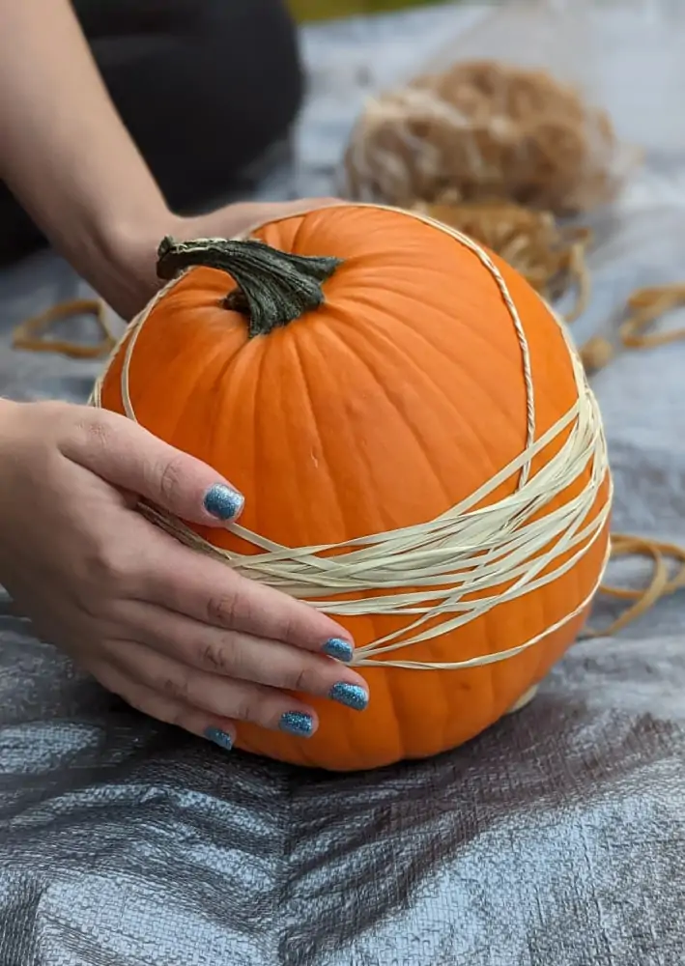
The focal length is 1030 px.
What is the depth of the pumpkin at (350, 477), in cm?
57.7
